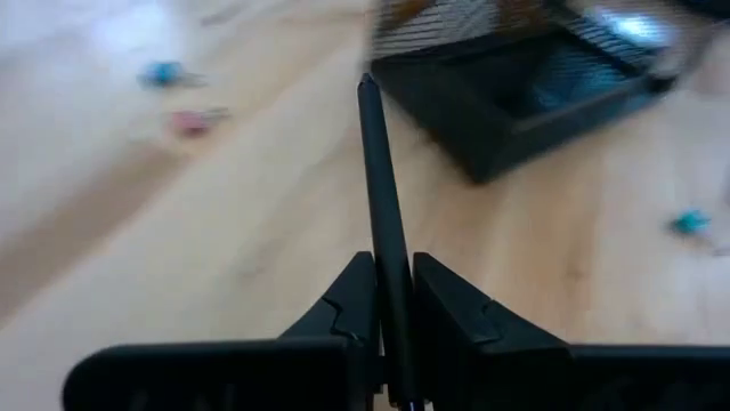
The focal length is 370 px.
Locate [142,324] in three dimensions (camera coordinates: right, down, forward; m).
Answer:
(-0.073, 0.038, 0.118)

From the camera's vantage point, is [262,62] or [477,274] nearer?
[477,274]

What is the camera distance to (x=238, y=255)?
0.140 meters

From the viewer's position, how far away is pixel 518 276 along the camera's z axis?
15.3 cm

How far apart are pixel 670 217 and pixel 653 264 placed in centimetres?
4.1

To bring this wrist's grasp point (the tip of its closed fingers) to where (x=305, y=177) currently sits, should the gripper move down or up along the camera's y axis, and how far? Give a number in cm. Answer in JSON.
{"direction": "up", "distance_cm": 3.3}

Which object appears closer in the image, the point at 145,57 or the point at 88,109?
the point at 88,109

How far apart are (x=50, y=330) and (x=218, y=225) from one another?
0.060m

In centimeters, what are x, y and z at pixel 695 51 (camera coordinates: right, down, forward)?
(30.8, -14.7, 34.3)

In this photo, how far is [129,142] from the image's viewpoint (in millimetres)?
167

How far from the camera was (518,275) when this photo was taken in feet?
0.502

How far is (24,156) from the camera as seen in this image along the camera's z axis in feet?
0.502

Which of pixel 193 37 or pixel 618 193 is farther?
pixel 193 37

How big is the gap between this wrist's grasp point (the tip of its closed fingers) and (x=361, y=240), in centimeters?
4.5

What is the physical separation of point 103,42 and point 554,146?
0.268 m

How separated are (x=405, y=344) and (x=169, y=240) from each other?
104mm

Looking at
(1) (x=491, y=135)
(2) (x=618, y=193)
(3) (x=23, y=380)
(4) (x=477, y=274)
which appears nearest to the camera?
(3) (x=23, y=380)

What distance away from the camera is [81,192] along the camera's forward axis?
146mm

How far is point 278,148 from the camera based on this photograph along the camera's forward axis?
0.586 ft

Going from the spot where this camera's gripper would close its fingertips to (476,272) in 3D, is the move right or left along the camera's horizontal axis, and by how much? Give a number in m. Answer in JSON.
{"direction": "right", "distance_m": 0.034}

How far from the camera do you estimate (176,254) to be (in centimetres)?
13.6

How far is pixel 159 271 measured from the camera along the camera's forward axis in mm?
131

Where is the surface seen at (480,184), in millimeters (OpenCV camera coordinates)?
(57, -12, 184)

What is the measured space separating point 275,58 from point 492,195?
154mm

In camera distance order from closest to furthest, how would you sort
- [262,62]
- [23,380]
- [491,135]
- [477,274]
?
[23,380] < [477,274] < [491,135] < [262,62]

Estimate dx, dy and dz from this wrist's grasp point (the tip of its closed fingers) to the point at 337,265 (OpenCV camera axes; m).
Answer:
(-0.022, 0.003, 0.034)

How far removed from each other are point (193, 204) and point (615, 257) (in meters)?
0.187
